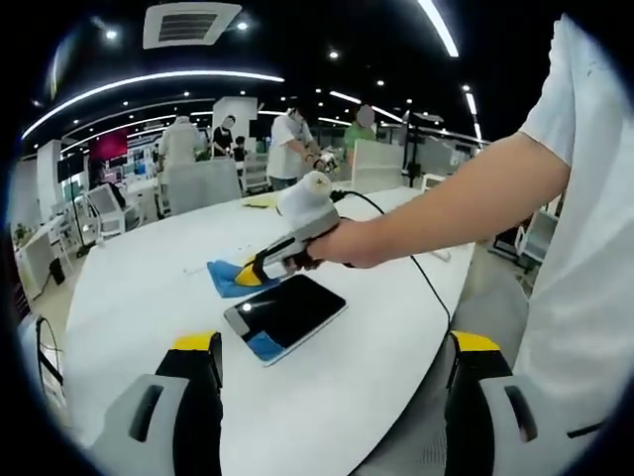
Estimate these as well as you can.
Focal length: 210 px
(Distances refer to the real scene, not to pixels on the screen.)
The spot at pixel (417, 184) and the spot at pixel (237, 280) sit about 247.0 centimeters from each other.
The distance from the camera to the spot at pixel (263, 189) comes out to 319.9 centimeters.
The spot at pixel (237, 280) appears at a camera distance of 30.4 centimeters.
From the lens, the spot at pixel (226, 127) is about 334.6 centimeters away.
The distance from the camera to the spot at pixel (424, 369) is 29.8 centimeters.
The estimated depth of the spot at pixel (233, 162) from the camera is 116.6 centimeters.
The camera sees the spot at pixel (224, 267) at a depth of 30.8 centimeters.
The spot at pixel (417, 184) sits 231.9 centimeters from the camera.
